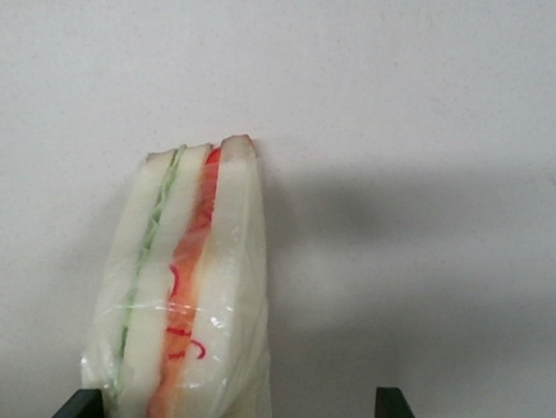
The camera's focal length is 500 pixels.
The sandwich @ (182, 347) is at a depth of 13.5 centimeters.
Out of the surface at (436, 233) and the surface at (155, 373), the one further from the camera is the surface at (436, 233).
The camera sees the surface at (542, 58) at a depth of 20.6 centimeters.
